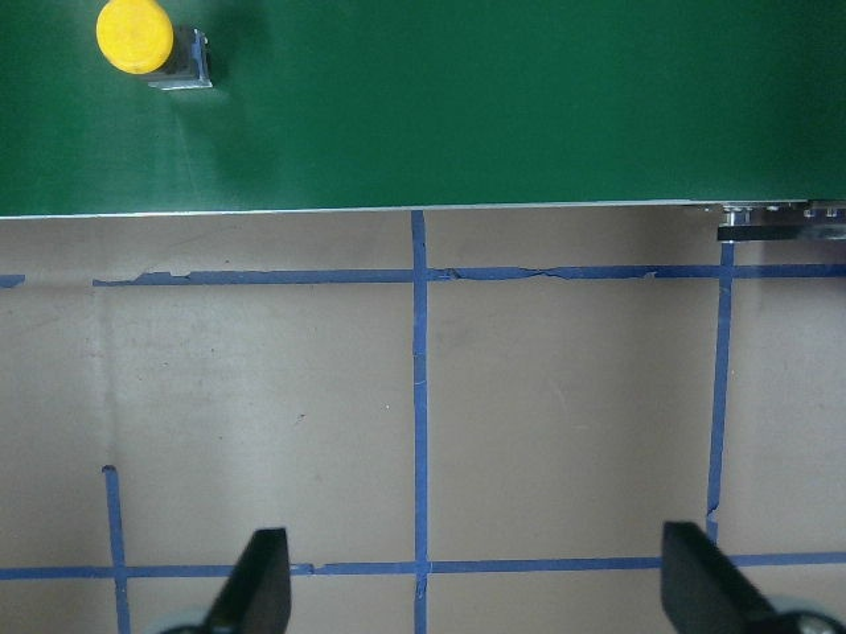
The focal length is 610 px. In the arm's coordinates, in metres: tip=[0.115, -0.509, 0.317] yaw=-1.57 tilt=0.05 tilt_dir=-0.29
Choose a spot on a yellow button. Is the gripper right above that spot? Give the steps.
Yellow button: at (134, 27)
Going straight down, the gripper lands at: (436, 365)
Offset right in the image ≈ -0.162 m
Offset up in the image ≈ 0.207 m
Image right, in the arm's axes = (cos(yaw), sin(yaw)) = (cos(-1.57), sin(-1.57)) = (0.001, -1.000)
Image up, in the arm's axes = (-sin(yaw), cos(yaw)) = (1.000, 0.001)
Move = offset right · image right + offset up · image up = -0.162 · (0.001, -1.000) + 0.207 · (1.000, 0.001) = (0.207, 0.162) m
Target = tip + move = (0.115, -0.509) + (0.207, 0.162) = (0.322, -0.347) m
Distance to move = √(0.207² + 0.162²) = 0.263 m
Lined up (within 0.02 m)? 0.263 ≥ 0.02, so no
